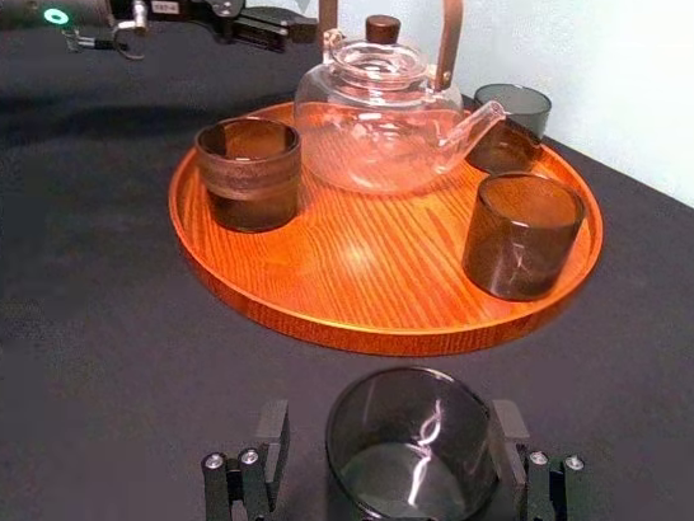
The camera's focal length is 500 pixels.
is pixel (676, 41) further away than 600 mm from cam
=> no
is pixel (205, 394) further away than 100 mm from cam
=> yes
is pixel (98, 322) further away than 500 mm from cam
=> no
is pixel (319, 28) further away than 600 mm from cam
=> no
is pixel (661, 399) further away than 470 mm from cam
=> no
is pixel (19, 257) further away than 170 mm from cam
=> yes
